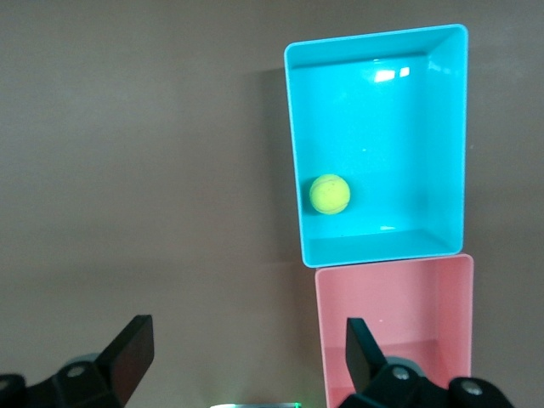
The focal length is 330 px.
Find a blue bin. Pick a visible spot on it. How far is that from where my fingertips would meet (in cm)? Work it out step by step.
Where the fingertips would meet: at (252, 325), depth ~ 16.4 cm
Blue bin: at (378, 99), depth ~ 54.3 cm
Ahead = object depth - fingertip depth = 54.3 - 16.4 = 37.9 cm
Right of the fingertips ~ 18.4 cm
Down from the fingertips ~ -23.4 cm
Distance = sqrt(ahead**2 + right**2 + down**2) = sqrt(37.9**2 + 18.4**2 + (-23.4)**2) = 48.2 cm
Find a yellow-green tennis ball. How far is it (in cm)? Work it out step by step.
Location: (329, 190)
Opposite edges: (309, 194), (349, 194)
Size in the image = 349 - 309 = 40 px
Physical size ~ 6.4 cm
Depth = focal length * physical size / size in the image = 330 * 6.4 / 40 = 52.8 cm
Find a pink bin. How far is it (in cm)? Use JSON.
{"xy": [414, 302], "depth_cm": 61.8}
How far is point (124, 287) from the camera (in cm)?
62.7
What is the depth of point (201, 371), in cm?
66.3
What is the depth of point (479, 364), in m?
0.642
